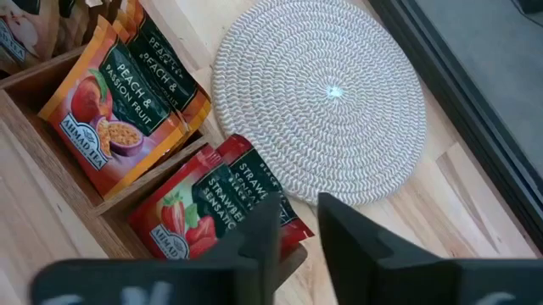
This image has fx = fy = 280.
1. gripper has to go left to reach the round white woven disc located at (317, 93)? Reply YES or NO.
NO
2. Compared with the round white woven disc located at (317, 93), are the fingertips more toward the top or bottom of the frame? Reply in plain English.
The fingertips are closer to the bottom edge than the round white woven disc located at (317, 93).
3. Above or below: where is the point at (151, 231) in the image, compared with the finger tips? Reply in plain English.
The point at (151, 231) appears below the finger tips in the image.
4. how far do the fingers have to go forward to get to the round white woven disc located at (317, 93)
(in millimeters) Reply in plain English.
Projected onto the approach axis, the distance from the fingertips to the round white woven disc located at (317, 93) comes to 138 millimetres.
